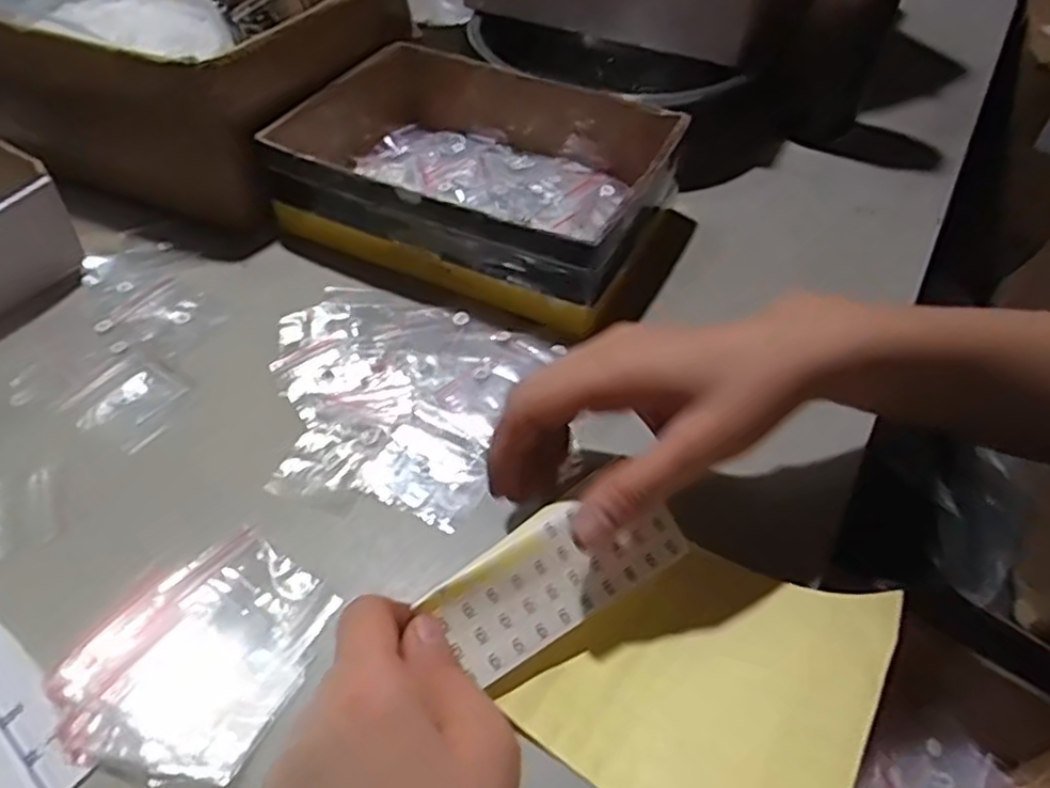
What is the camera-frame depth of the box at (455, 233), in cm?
52.8
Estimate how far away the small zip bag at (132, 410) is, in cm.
42.1
